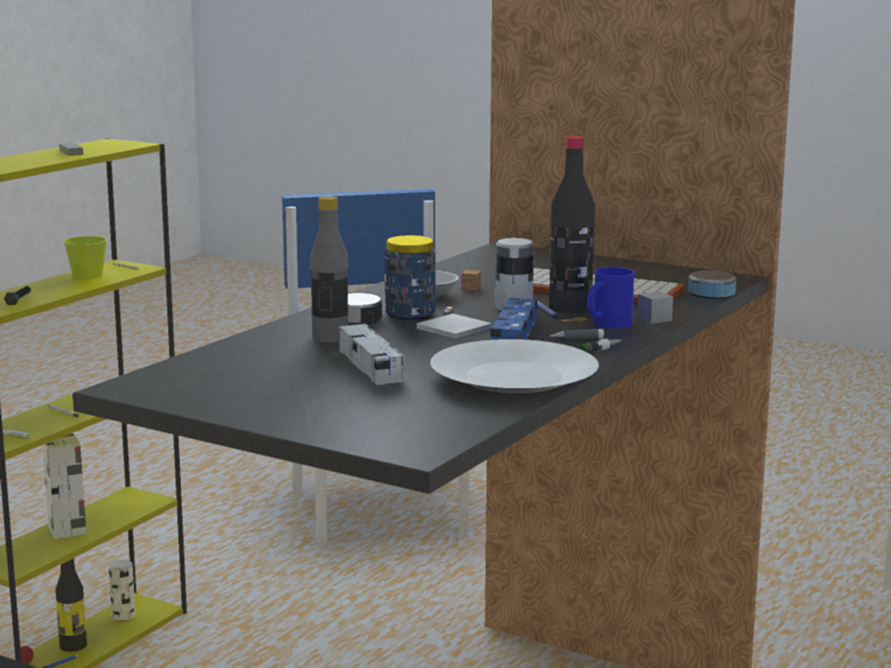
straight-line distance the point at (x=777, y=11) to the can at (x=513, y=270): 0.71 m
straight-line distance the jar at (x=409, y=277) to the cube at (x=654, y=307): 0.42 m
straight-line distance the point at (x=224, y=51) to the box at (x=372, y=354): 4.91 m
